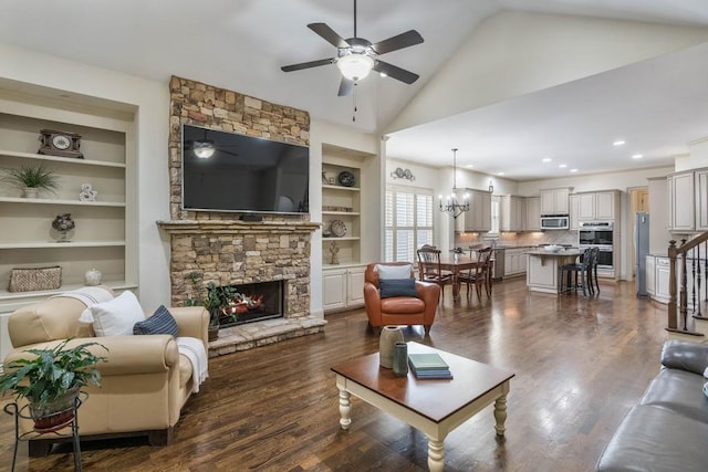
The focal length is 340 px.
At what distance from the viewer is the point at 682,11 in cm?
296

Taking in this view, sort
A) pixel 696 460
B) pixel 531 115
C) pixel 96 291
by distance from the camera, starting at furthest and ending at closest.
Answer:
1. pixel 531 115
2. pixel 96 291
3. pixel 696 460

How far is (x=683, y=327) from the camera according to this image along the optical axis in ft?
13.7

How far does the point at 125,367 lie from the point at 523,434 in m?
2.57

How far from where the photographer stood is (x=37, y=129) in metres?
3.63

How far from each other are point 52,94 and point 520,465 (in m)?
5.07

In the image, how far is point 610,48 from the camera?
140 inches

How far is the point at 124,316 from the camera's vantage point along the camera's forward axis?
7.98 feet

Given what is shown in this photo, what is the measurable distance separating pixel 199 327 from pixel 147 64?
2835 millimetres

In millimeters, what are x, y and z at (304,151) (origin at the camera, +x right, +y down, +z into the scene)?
(-716, -1223, 4980)

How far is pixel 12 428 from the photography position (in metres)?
2.38

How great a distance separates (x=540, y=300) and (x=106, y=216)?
281 inches

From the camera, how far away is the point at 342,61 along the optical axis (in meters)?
2.68

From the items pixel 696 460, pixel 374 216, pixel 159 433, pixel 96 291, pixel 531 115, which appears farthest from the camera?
pixel 374 216

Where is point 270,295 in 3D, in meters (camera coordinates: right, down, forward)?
(-1.21, 0.87, 4.97)

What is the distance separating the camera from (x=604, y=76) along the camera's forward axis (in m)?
3.69

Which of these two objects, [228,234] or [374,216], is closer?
[228,234]

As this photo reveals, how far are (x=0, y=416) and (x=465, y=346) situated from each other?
13.7 feet

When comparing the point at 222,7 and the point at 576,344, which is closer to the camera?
the point at 222,7

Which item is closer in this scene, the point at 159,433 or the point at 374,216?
the point at 159,433

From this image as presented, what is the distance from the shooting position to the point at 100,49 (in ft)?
11.1

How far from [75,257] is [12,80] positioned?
181 centimetres

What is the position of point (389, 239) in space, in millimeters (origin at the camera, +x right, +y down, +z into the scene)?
(783, 72, 7457)
